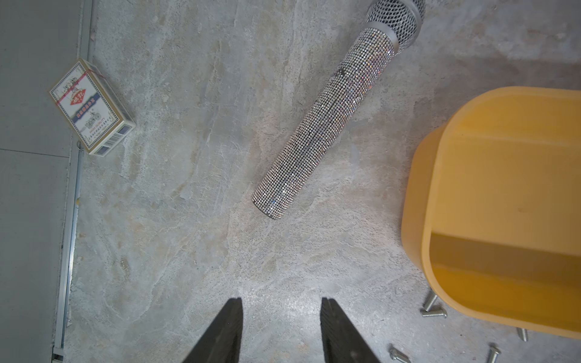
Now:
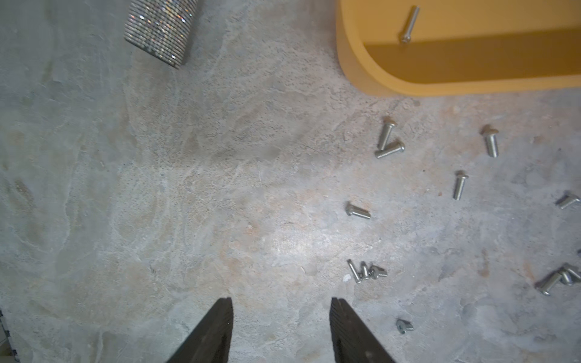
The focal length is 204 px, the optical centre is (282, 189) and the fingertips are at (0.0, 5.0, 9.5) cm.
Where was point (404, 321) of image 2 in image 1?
out of view
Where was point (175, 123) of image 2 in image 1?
[262, 247]
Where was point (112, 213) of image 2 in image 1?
[189, 302]
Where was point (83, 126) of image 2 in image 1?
[190, 232]
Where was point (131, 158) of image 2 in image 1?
[219, 264]
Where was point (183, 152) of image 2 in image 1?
[262, 269]
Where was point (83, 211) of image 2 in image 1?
[166, 294]
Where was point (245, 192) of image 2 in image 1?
[304, 314]
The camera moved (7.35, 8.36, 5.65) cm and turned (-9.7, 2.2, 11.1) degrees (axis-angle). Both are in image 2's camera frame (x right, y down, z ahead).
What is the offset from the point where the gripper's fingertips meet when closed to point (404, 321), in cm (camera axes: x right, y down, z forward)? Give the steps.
Match in image 1: out of view, so can't triangulate
Depth ≈ 21.9 cm
Right of the camera ≈ 13.2 cm
Down from the camera ≈ 13.3 cm
Offset = (right, down, depth) - fingertips = (13.2, 13.3, 21.9) - (0.0, 5.0, 9.5) = (13.2, 8.3, 12.4) cm
If I closed now, would that point be between the fingertips? no
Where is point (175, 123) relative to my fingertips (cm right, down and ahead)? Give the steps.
Match in image 1: (262, 247)
Lens distortion: small, but non-square pixels can throw off triangulation
Depth ≈ 18.6 cm
Right of the camera ≈ -9.8 cm
Down from the camera ≈ -5.7 cm
Offset = (right, down, depth) - fingertips = (-9.8, -5.7, 18.6) - (0.0, 5.0, 9.5) = (-9.8, -10.7, 9.1) cm
If I closed now, would that point be between the fingertips? no
